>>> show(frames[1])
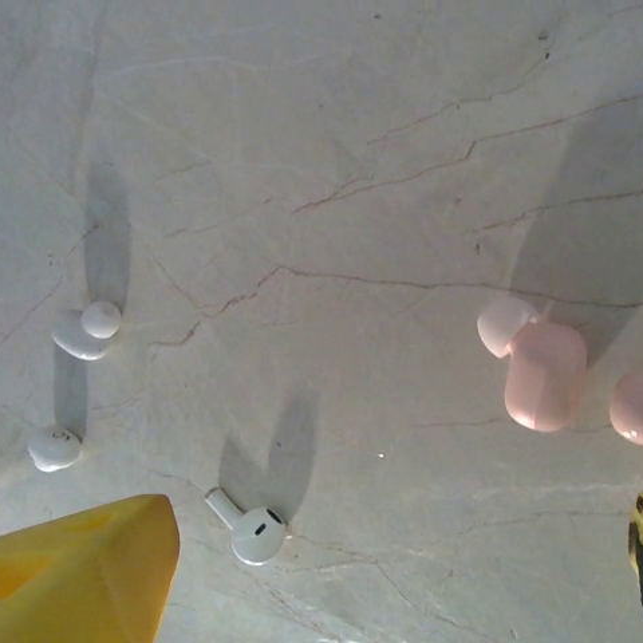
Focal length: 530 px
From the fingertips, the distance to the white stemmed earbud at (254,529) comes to 83 mm.
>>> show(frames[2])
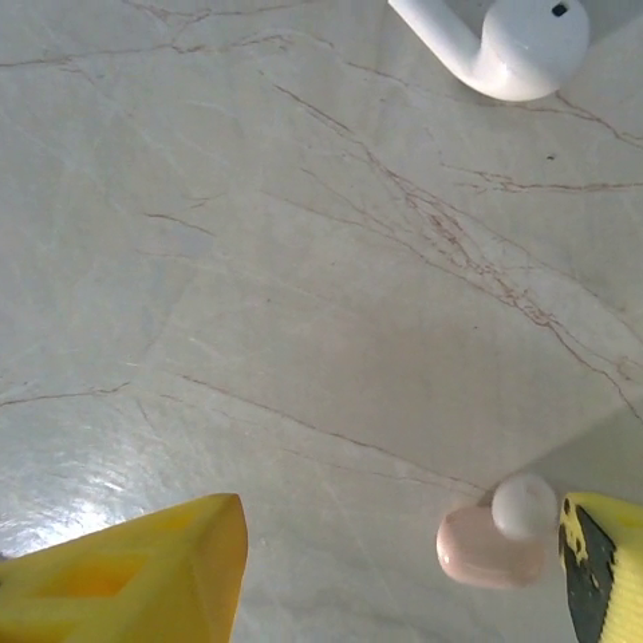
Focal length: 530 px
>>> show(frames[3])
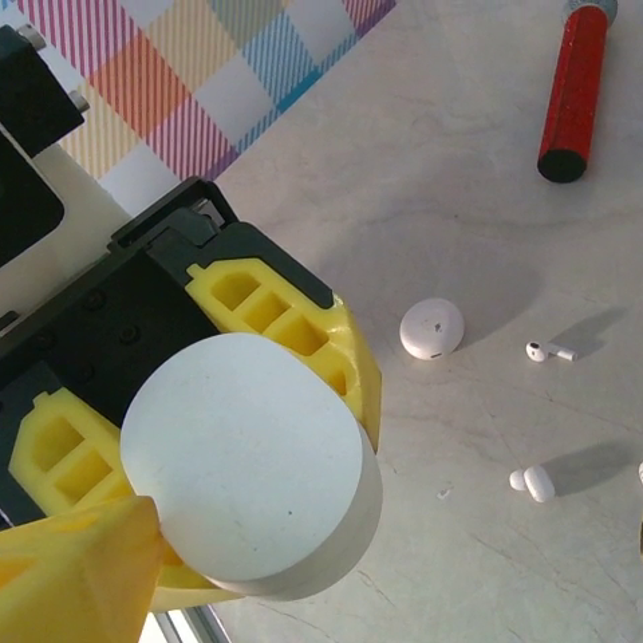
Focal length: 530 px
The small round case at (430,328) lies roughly 297 mm from the fingertips.
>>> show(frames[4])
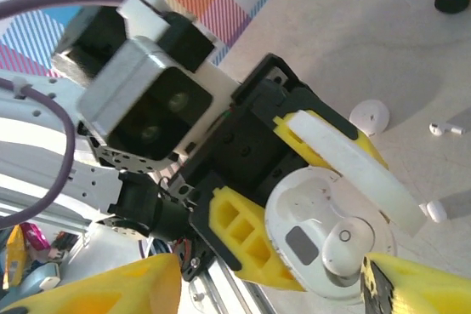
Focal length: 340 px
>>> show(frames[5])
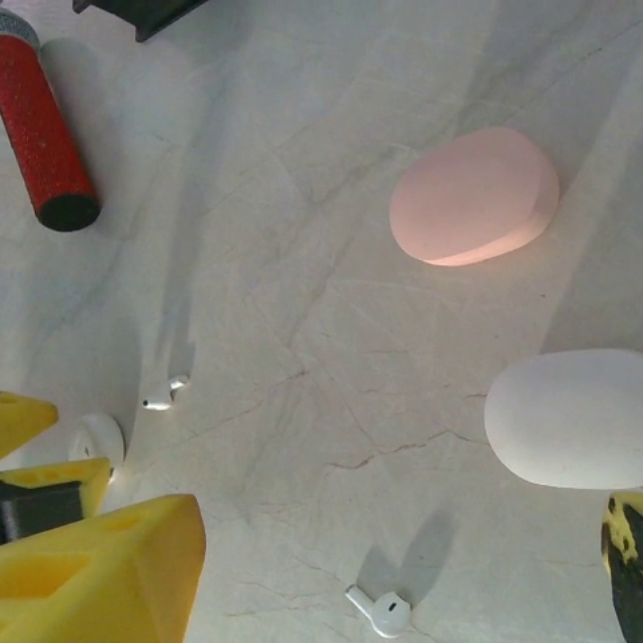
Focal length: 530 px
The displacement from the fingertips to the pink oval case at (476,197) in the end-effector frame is 26 mm right, 33 mm up and 108 mm forward.
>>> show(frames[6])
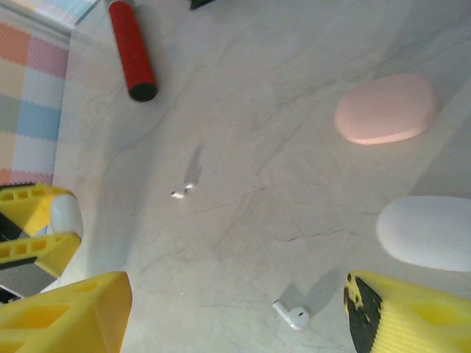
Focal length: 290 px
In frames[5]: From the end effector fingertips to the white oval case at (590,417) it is 80 mm.
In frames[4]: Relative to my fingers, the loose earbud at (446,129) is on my right.
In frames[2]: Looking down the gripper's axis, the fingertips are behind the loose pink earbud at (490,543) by 11 mm.
